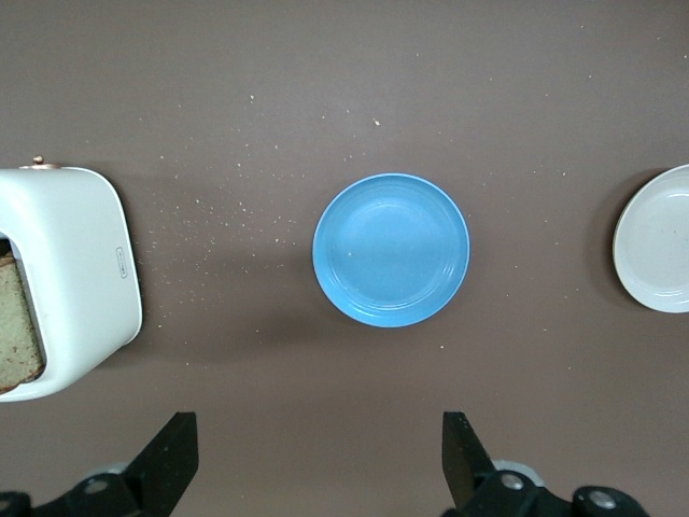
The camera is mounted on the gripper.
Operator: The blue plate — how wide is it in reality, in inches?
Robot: 7.8 in
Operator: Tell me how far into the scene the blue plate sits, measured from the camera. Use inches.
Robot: 21.3 in
